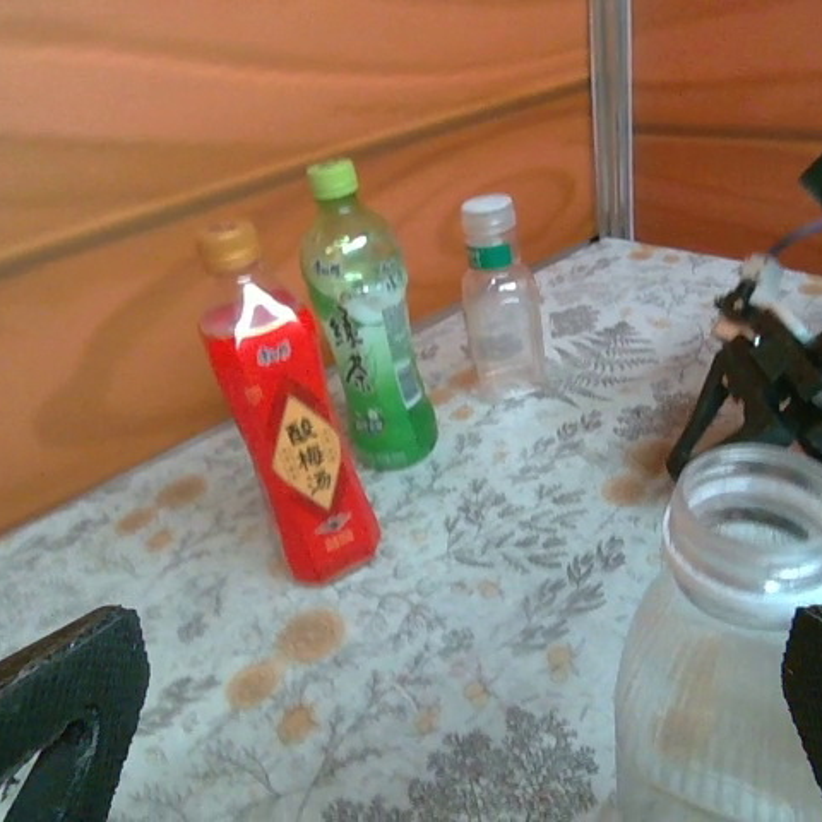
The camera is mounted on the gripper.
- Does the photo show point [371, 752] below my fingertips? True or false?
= True.
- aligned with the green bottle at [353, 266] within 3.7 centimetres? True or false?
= False.
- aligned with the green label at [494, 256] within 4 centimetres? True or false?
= False.
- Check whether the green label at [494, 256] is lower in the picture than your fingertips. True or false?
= False.
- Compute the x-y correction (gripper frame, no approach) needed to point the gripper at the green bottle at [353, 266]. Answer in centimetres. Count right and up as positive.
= (-6.7, -3.5)
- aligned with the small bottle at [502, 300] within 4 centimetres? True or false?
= False.
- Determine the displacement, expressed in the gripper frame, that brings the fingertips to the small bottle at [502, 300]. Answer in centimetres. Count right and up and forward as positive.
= (3.3, -8.2, 43.0)
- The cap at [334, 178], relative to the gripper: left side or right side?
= left
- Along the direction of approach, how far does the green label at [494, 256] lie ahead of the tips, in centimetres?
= 43.2
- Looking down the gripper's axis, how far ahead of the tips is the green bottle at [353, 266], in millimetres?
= 348
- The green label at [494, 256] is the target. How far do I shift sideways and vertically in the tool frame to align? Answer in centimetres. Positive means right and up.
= (2.6, -4.8)
